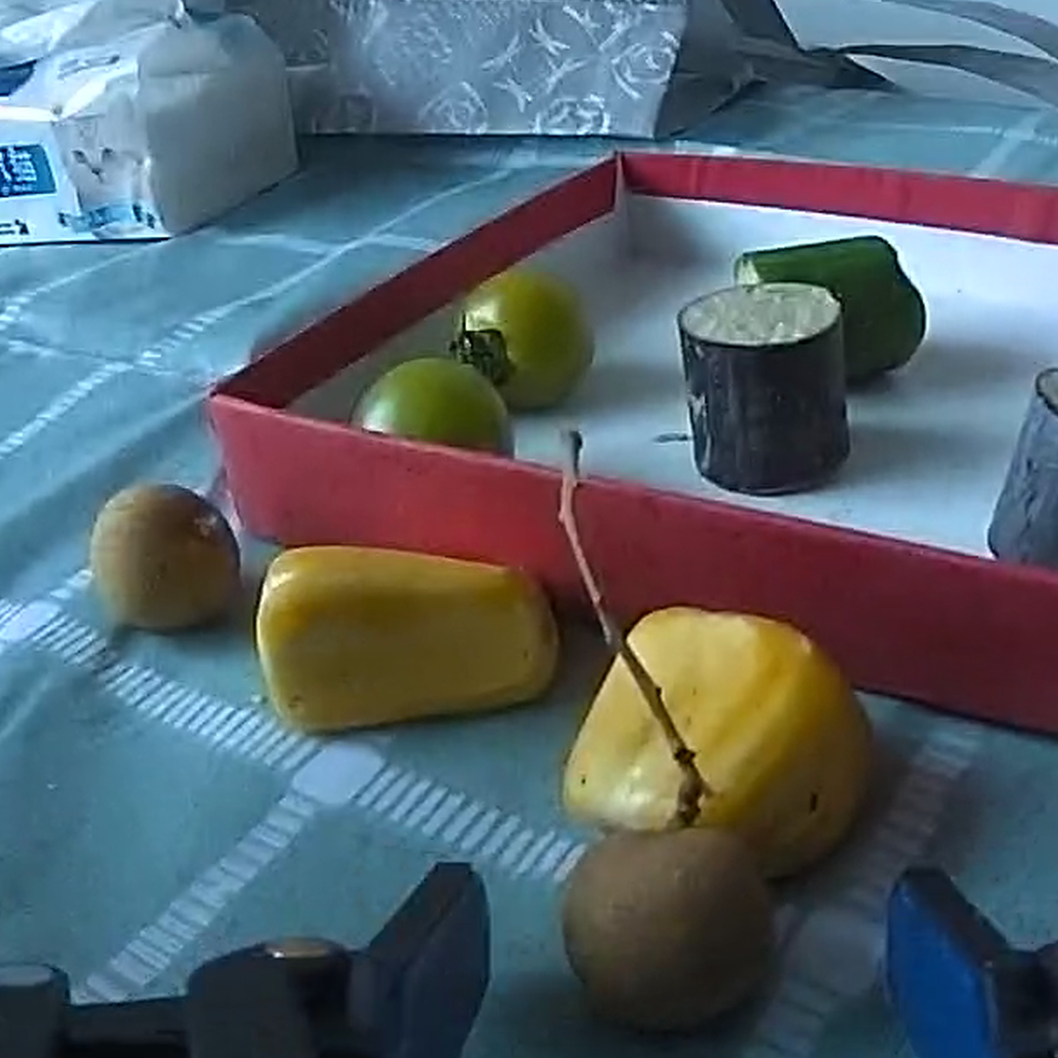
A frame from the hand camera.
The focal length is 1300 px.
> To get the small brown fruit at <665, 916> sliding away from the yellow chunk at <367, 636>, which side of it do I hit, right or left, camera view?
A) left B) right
A
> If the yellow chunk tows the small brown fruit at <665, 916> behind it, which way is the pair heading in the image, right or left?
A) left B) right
A
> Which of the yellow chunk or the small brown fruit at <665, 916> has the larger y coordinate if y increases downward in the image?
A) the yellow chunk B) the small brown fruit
B
